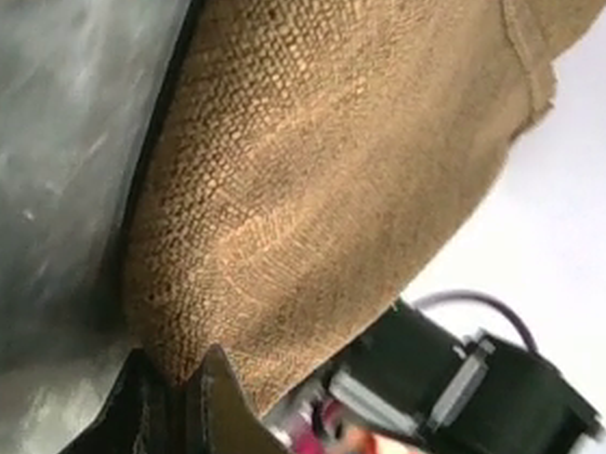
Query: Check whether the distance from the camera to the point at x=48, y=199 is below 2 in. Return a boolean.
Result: false
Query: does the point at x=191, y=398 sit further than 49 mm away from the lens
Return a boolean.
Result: true
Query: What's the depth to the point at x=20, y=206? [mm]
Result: The camera is 85 mm from the point at x=20, y=206.
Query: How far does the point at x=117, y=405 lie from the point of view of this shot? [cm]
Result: Depth: 10.6 cm.
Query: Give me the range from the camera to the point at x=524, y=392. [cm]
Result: Close to 52.2 cm.
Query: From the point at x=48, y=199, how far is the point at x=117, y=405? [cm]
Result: Straight line: 3.1 cm.
